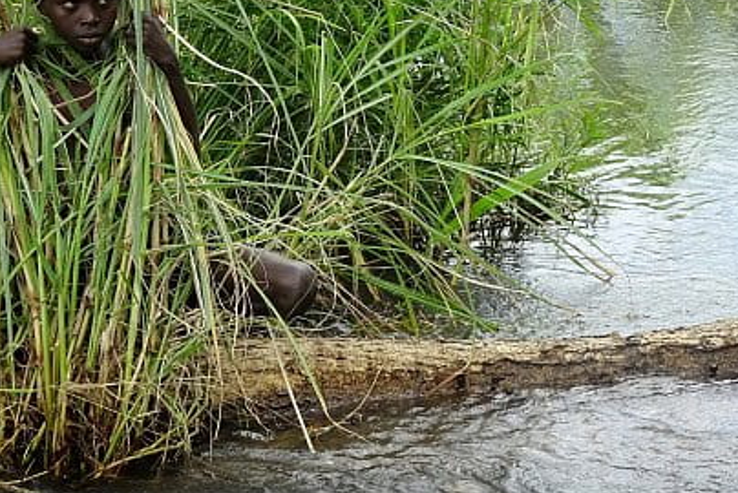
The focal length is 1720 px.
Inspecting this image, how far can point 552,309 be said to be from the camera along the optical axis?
4.39 meters

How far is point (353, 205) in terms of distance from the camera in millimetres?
4141

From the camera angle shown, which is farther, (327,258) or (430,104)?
(430,104)

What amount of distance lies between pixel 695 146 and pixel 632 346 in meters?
1.99

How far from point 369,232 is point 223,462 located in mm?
804

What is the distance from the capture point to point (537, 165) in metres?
5.03

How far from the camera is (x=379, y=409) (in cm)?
371

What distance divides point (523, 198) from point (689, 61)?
207cm

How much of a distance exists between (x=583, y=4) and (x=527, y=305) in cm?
345

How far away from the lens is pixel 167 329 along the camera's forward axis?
3.31 meters

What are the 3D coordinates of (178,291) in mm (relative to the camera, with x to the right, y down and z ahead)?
(-372, 87, 3349)

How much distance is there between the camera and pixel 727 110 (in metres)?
5.95

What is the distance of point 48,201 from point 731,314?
1814mm

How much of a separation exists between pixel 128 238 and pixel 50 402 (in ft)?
1.15

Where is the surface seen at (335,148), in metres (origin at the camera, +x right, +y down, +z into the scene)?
(-0.09, -0.25, 4.49)

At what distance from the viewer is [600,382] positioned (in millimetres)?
3777

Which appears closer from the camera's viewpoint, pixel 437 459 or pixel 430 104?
pixel 437 459

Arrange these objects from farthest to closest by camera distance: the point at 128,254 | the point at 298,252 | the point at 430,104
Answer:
the point at 430,104 > the point at 298,252 > the point at 128,254

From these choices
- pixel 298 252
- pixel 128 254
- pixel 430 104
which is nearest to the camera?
pixel 128 254

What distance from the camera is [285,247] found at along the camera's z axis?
3910 millimetres

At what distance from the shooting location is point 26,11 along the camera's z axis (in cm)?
342

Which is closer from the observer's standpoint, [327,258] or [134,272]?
[134,272]

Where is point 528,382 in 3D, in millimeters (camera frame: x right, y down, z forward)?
(346, 295, 3743)
